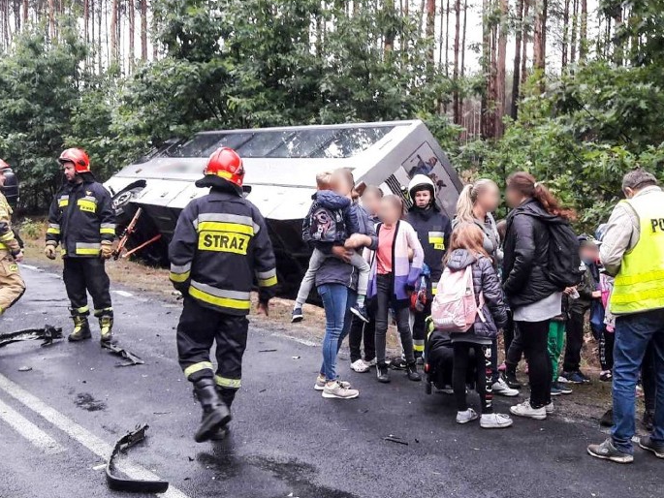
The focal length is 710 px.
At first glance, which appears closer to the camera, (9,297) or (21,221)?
(9,297)

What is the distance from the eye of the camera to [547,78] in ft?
27.3

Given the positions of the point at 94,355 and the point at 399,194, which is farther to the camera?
the point at 399,194

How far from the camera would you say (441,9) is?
31.4m

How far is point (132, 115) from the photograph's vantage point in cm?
1523

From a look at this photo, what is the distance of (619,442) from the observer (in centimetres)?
417

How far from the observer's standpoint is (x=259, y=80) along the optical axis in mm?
14222

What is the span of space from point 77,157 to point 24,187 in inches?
599

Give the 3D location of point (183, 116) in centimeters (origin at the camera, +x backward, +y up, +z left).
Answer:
(-1515, 280, 314)

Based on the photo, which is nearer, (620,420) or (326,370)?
(620,420)

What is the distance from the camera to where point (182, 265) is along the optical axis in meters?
4.30

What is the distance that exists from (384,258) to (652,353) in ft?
7.20

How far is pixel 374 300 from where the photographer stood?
6055 millimetres

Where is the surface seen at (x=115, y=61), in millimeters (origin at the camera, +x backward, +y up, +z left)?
(-21769, 5708, 6583)

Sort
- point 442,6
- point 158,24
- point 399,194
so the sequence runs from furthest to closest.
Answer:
point 442,6 > point 158,24 > point 399,194

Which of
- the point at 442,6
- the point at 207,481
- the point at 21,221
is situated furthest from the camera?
the point at 442,6

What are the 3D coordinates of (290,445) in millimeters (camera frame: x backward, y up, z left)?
(-4357, -1205, 256)

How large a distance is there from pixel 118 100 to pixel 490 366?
46.3 ft

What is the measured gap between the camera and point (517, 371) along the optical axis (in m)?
6.33

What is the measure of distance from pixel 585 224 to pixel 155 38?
11019 mm

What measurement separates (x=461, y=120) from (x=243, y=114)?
43.8 ft

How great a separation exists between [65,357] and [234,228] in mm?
2924

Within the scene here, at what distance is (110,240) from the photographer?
675 cm
